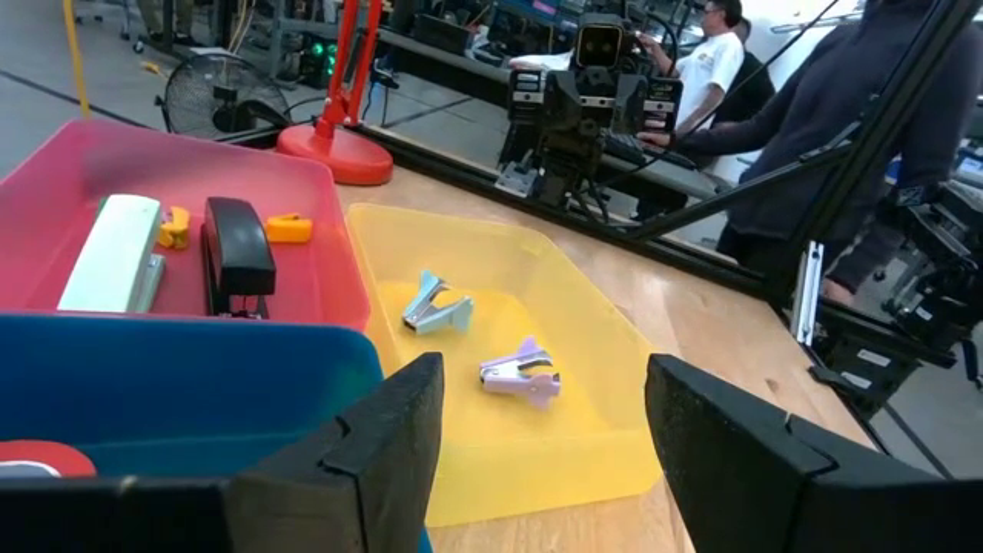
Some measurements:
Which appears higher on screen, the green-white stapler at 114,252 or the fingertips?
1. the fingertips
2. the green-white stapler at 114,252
2.
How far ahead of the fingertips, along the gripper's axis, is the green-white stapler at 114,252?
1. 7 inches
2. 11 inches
1.
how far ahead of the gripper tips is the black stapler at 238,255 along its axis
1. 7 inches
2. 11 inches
1.
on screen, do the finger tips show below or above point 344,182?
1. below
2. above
1.
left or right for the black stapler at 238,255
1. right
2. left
2.
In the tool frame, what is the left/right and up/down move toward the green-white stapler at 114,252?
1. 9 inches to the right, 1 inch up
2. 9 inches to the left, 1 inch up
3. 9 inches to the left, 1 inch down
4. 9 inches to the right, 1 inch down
3.
